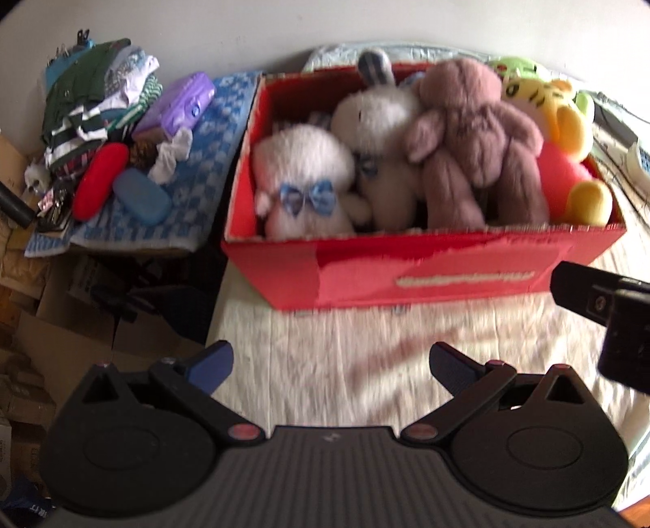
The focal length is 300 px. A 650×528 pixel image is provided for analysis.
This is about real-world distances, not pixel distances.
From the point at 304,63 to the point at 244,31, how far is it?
0.16 m

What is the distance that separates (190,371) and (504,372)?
105mm

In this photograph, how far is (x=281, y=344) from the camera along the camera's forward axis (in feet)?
0.88

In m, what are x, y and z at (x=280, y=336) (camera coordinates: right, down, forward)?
(-0.050, 0.061, 0.272)

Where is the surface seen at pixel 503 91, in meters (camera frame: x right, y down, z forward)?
(0.152, -0.162, 0.208)

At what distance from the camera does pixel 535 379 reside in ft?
0.26

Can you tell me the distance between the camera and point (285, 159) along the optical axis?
0.20 m

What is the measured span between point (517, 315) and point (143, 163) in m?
0.56

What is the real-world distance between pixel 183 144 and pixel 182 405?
45.7 centimetres

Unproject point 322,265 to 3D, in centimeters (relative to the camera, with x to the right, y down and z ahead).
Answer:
(-0.8, -0.3, 18.7)

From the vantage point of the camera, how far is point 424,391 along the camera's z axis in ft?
0.78

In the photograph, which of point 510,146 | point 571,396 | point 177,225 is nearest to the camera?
point 571,396

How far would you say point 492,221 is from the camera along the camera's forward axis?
0.634 ft

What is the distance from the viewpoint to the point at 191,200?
37.4cm

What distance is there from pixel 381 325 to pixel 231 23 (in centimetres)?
65.3

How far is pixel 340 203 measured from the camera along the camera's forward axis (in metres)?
0.23

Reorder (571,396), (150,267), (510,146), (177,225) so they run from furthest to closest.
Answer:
(150,267), (177,225), (510,146), (571,396)

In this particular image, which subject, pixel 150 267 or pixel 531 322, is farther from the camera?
pixel 150 267

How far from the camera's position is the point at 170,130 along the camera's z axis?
39.3 centimetres

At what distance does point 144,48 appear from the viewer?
47.1 centimetres

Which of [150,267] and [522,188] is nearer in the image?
[522,188]

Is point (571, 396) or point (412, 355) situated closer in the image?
point (571, 396)

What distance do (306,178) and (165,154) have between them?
331mm
